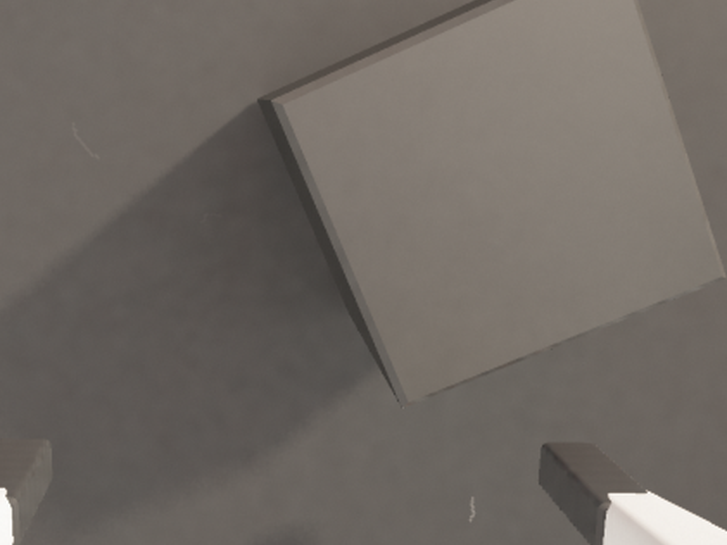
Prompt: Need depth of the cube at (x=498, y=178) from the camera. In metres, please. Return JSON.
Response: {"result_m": 0.09}

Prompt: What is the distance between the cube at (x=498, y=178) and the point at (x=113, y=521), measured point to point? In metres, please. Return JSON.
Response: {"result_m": 0.11}

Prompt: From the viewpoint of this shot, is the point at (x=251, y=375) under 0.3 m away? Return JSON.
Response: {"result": true}

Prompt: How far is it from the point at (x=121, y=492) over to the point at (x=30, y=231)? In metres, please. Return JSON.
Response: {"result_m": 0.06}

